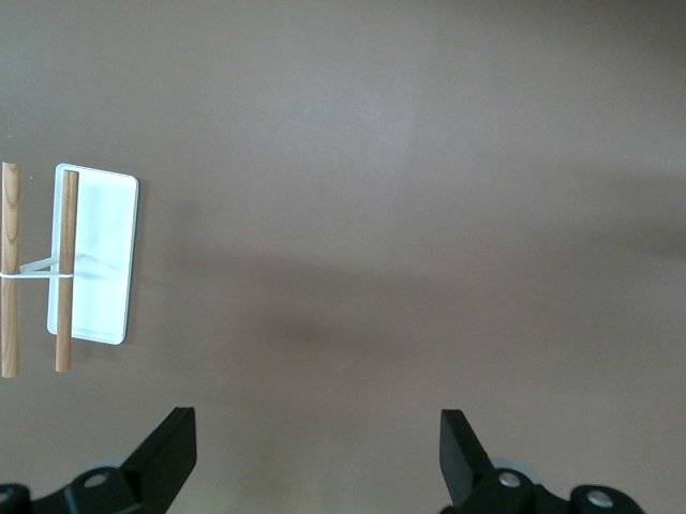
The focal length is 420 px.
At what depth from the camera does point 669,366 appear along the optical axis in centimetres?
60.8

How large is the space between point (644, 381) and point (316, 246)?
52.5 centimetres

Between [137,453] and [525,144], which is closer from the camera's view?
[137,453]

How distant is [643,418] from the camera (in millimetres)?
623

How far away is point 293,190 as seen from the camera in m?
0.559

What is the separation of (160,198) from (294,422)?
376 millimetres

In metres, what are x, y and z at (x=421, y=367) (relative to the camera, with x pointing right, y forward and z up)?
(0.110, 0.607, -0.155)

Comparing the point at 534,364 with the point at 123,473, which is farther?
the point at 534,364

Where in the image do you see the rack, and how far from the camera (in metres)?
(102, 252), 0.567 metres

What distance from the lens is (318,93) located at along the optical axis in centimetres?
53.7

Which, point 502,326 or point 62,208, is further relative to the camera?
point 502,326

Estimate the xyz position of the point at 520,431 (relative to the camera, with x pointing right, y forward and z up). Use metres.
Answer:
(0.264, 0.627, -0.258)

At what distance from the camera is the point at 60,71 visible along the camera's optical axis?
0.531m

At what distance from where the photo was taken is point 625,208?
564mm

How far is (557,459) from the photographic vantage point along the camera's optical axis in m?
0.636

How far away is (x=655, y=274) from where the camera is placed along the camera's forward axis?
22.90 inches

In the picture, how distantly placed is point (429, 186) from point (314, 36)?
24.2 centimetres

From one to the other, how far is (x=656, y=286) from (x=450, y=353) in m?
0.306
